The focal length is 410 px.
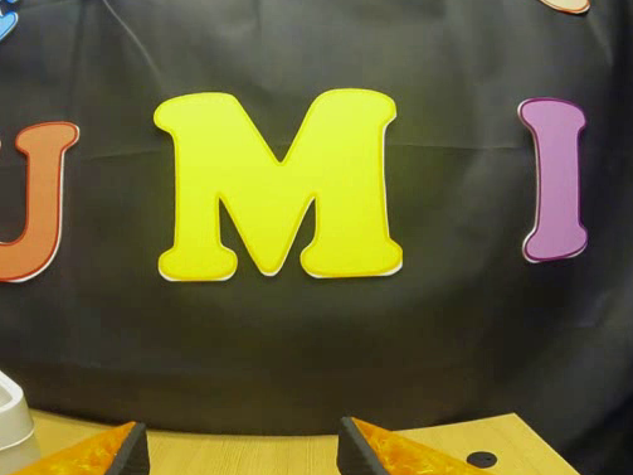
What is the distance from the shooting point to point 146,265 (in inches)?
23.31

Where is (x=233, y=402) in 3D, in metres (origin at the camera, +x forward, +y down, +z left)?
(0.636, 0.326, 0.135)

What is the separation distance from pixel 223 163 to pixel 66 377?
518 millimetres

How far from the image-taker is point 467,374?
0.670m

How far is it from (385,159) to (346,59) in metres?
0.202

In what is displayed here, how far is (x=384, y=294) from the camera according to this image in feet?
2.049

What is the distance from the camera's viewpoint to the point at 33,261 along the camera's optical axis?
568 mm

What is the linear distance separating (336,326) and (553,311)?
42.3 cm

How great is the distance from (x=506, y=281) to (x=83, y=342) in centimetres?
73.5

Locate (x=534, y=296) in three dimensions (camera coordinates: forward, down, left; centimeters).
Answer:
(65.4, 11.6, -40.2)

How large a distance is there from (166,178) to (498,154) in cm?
55.0

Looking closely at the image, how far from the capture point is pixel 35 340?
571 millimetres

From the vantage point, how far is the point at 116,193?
0.583 metres

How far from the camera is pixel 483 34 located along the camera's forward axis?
2.041ft

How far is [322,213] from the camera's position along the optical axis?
61.1 cm

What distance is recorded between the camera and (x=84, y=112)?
1.903 feet

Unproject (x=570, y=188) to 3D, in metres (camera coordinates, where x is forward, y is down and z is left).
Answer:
(0.634, -0.103, -0.474)

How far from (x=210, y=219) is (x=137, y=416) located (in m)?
0.439
